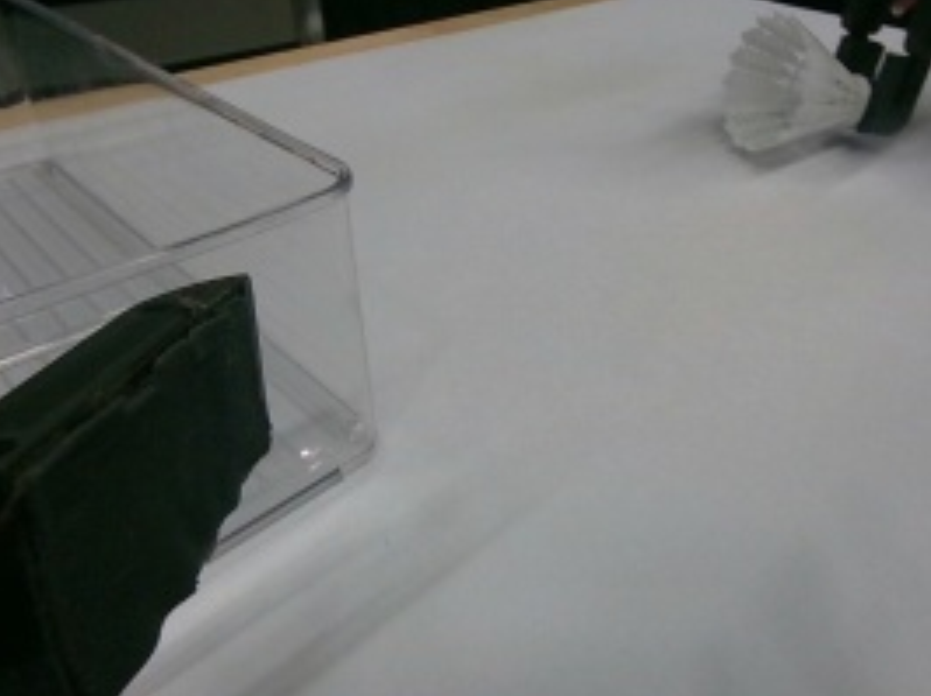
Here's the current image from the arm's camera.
1. Tell me the distance from the camera to the white plastic shuttlecock. Answer in m. Just the number.
0.356
2. is the white plastic shuttlecock thinner than 0.03 m across
(Y/N)
N.
